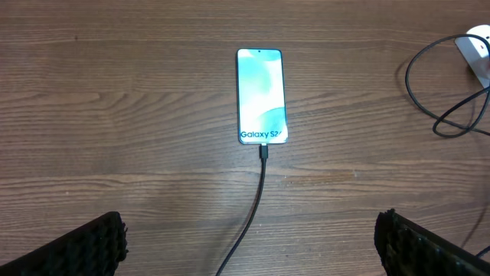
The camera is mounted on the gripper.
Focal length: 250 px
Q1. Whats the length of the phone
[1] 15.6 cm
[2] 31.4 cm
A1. 1

